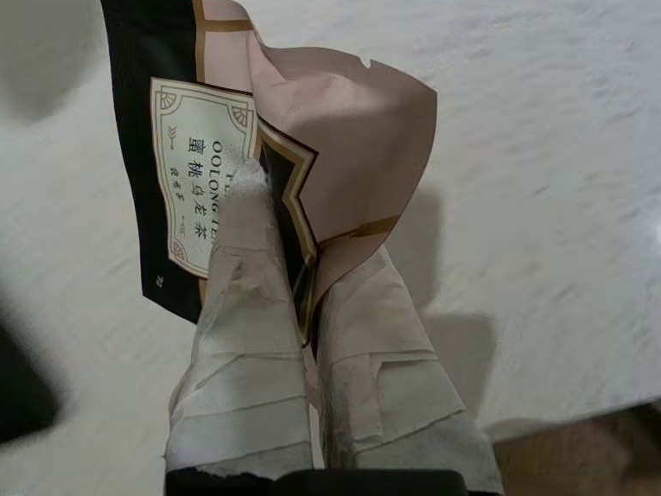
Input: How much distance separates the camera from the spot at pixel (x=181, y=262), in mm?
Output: ~142 millimetres.
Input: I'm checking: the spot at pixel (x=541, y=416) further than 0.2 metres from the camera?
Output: Yes.
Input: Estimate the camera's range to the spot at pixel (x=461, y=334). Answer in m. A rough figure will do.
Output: ~0.22 metres.
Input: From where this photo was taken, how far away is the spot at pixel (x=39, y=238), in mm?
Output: ~218 millimetres.
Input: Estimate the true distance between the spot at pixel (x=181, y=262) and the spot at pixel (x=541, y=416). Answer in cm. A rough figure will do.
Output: ~17 centimetres.
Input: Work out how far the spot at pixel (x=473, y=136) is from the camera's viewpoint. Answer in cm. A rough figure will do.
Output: ~19 centimetres.
